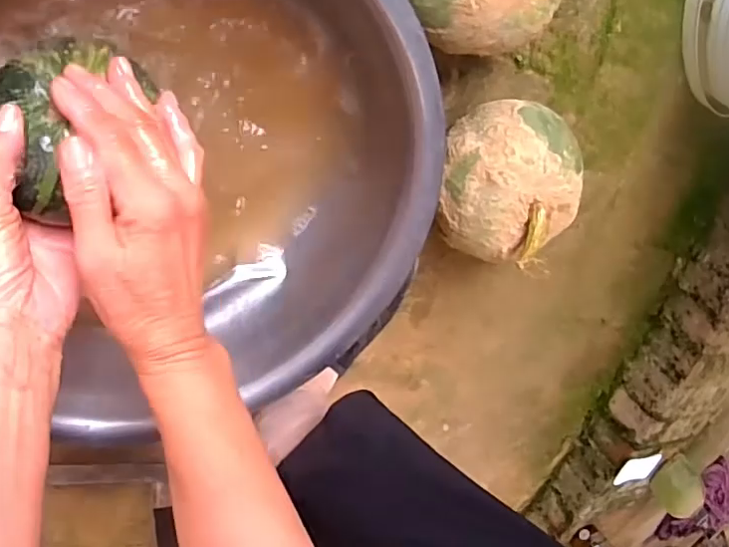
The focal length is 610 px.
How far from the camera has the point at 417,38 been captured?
340mm

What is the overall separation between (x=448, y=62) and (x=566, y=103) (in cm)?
14.7

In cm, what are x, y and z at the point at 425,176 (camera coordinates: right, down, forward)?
(4.1, -6.2, 39.8)

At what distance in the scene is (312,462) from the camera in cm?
42.2

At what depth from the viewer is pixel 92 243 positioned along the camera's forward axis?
271 millimetres

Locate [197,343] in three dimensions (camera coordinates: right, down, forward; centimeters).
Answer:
(-8.8, 3.7, 31.2)

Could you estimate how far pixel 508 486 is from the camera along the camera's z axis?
0.942 metres

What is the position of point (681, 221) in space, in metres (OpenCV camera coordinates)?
(0.441, -0.074, 0.754)

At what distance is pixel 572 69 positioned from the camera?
545mm

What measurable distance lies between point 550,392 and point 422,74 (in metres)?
0.596

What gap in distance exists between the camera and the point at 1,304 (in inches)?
10.57

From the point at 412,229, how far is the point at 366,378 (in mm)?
271

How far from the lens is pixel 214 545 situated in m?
0.289

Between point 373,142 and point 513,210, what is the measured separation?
134 mm

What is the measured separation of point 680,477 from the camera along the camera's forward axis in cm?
89.3

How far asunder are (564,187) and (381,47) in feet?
0.709

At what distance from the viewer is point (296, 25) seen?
38.0 centimetres
